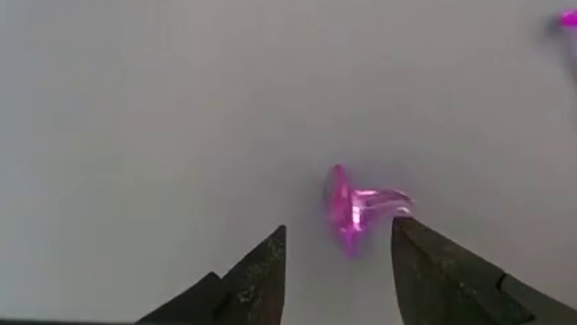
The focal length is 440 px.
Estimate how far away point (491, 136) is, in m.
0.113
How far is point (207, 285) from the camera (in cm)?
6.9
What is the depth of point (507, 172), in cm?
11.3
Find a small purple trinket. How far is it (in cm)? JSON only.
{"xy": [357, 206], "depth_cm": 11.4}
